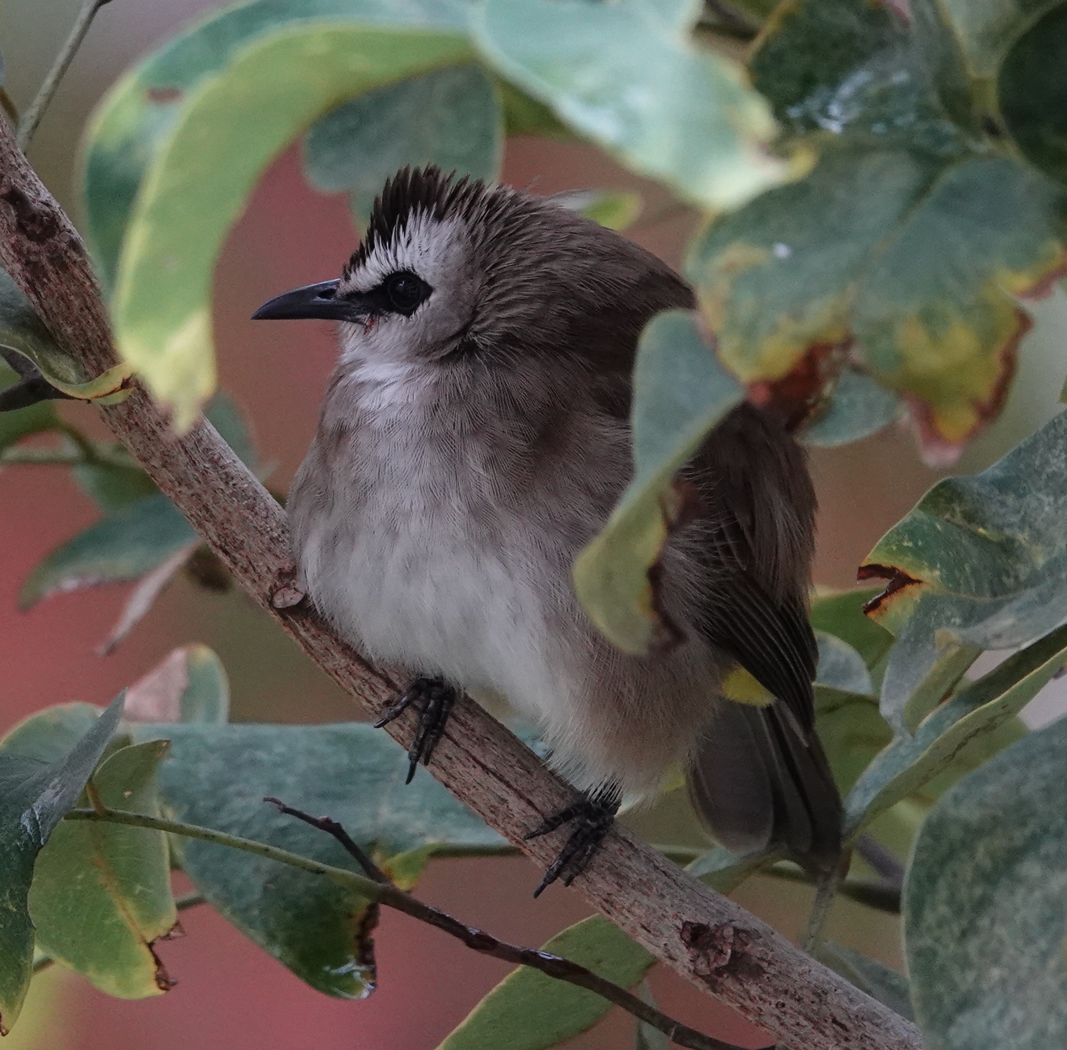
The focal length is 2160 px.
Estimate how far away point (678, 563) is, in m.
0.381
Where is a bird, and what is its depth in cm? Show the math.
Location: (526, 492)
Endpoints: (371, 214), (809, 866)
Size in pixels = √((809 − 371)² + (866 − 214)²) = 785 px
Physical size ≈ 14.0 cm
Depth = focal length × physical size ÷ size in pixels = 2160 × 14.0 ÷ 785 = 38.5 cm
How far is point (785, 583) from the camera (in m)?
0.397
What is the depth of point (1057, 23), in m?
0.225
